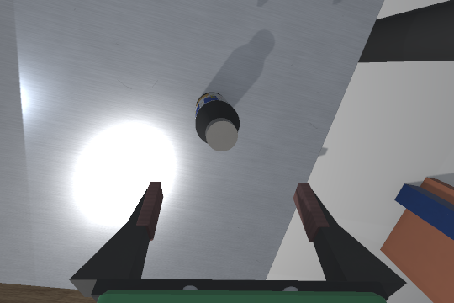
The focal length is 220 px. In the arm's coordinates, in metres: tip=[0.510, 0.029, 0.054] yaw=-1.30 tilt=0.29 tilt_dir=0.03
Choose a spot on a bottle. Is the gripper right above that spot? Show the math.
Bottle: pixel (220, 127)
Spot straight below the gripper: (216, 143)
Offset right in the picture ≈ 0.002 m
Offset up in the picture ≈ 0.015 m
Picture right, in the arm's axes = (cos(yaw), sin(yaw)) = (cos(-1.30), sin(-1.30)) = (0.267, -0.964)
Picture up, in the arm's axes = (-sin(yaw), cos(yaw)) = (0.964, 0.267)
Move = offset right × picture right + offset up × picture up = 0.002 × (0.267, -0.964) + 0.015 × (0.964, 0.267) = (0.015, 0.002) m
New position = tip + move = (0.510, 0.029) + (0.015, 0.002) = (0.525, 0.031) m
Length of the move = √(0.015² + 0.002²) = 0.015 m
Lined up (within 0.02 m)? 0.015 < 0.02, so yes
